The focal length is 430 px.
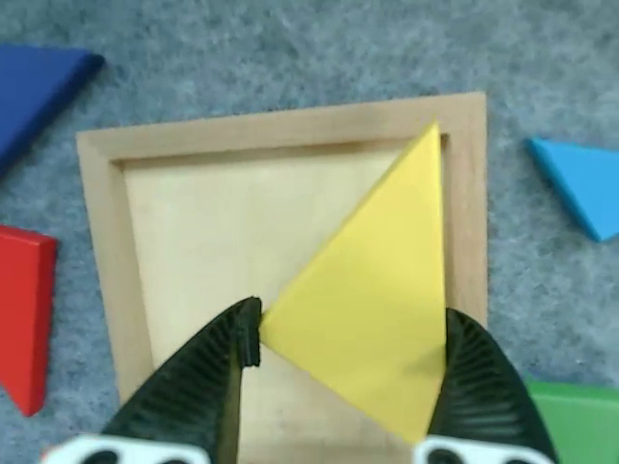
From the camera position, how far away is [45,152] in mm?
150

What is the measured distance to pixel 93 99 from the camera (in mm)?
144

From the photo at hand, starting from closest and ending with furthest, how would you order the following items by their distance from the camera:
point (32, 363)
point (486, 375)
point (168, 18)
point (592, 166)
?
point (486, 375), point (592, 166), point (168, 18), point (32, 363)

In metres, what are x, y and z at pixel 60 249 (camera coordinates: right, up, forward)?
(-0.092, -0.006, 0.155)

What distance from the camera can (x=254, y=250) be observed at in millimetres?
142

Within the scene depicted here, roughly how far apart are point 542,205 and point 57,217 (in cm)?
15.9

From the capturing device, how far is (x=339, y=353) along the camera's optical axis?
0.11 m

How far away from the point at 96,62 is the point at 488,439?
14.7cm

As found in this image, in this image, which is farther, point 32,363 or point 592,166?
point 32,363

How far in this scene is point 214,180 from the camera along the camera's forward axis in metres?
0.14

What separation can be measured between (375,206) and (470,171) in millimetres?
36

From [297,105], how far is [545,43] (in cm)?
7.1

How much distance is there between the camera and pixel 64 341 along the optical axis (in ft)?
0.53

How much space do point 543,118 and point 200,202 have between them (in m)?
0.11

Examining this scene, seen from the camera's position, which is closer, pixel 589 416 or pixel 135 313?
pixel 589 416

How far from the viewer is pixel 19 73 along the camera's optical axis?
0.446 ft

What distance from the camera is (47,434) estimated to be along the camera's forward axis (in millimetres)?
171

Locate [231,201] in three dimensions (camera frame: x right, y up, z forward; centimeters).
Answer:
(-2.9, 1.0, 14.1)

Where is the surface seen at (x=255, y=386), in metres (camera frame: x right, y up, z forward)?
(-0.022, -0.053, 0.150)

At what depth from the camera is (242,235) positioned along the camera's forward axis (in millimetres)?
142

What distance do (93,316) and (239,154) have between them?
0.08 m

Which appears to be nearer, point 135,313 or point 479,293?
point 479,293

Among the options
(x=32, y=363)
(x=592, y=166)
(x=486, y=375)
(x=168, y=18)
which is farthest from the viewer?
(x=32, y=363)
